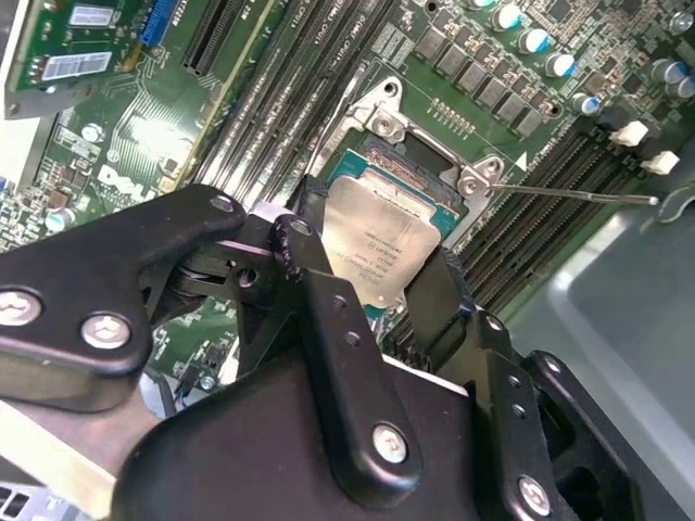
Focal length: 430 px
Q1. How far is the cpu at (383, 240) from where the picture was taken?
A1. 148 mm.

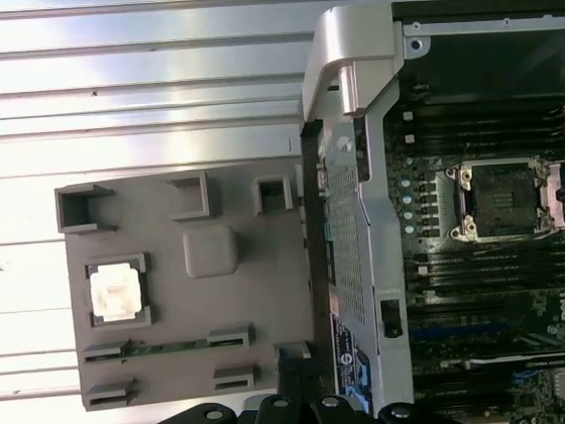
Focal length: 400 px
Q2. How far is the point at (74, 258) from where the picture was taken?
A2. 359 mm.

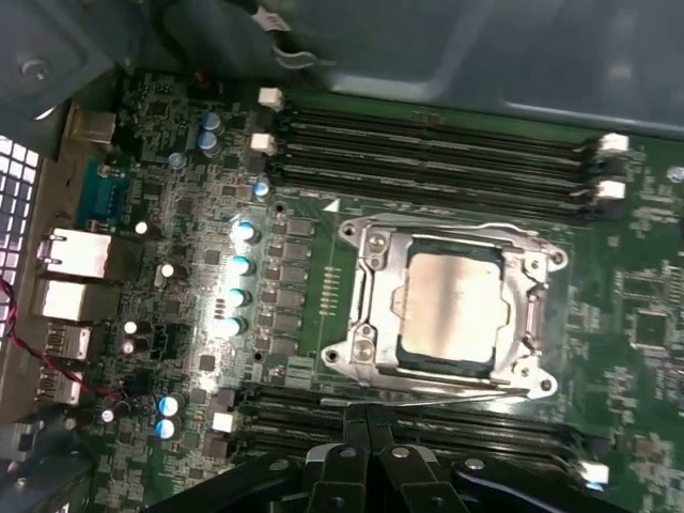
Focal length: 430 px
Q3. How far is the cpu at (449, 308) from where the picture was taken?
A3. 180 mm.

